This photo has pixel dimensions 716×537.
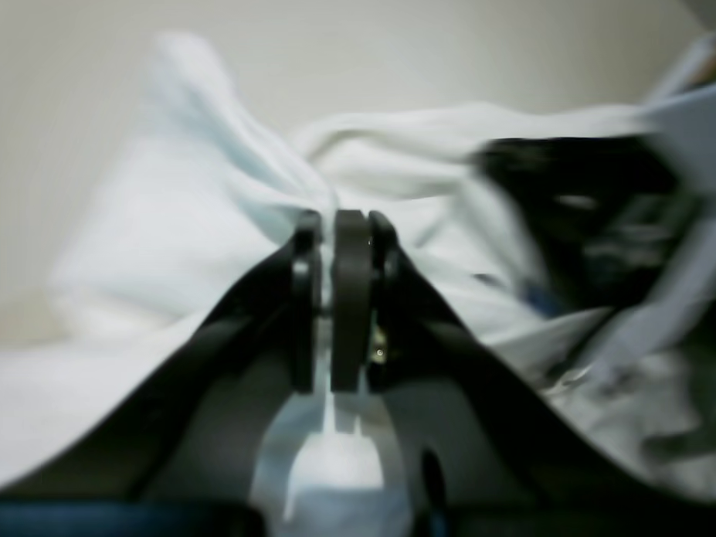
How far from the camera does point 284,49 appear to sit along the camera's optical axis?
0.27 meters

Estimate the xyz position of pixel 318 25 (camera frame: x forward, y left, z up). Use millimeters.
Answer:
(276, 26, 160)

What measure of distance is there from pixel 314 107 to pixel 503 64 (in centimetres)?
13.0

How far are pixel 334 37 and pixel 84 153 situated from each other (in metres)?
0.17

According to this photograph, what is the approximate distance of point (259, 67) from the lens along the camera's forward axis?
0.844ft

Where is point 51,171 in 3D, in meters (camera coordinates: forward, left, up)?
(0.216, 0.162, 0.051)

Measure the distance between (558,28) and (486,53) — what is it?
61 mm

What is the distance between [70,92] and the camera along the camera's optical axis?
23.6 cm

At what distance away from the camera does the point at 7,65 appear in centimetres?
23.8

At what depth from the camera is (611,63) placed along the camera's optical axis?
288 mm

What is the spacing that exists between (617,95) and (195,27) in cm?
27.6

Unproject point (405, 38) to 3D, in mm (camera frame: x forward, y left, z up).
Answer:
(280, -31, 153)

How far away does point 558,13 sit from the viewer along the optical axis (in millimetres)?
303

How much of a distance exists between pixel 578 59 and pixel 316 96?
18.1cm

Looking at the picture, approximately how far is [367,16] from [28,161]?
22.4 centimetres

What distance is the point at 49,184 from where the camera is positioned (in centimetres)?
21.3

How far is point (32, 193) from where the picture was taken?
0.21 meters

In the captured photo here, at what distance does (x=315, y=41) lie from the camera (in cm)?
27.1
